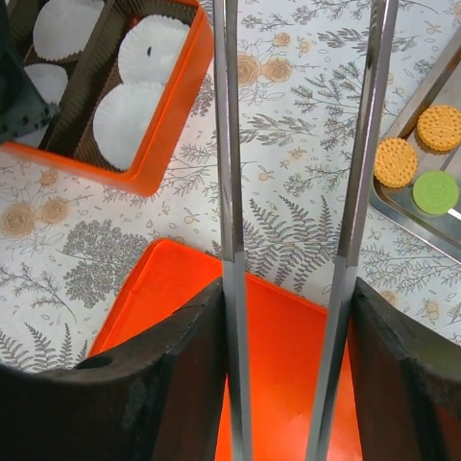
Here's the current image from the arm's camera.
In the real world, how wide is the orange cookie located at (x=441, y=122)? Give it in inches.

The physical width of the orange cookie located at (x=441, y=122) comes out to 1.9in.

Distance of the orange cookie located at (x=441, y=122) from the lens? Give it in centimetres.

Relative to the camera, the orange cookie located at (x=441, y=122) sits at a depth of 41.8cm.

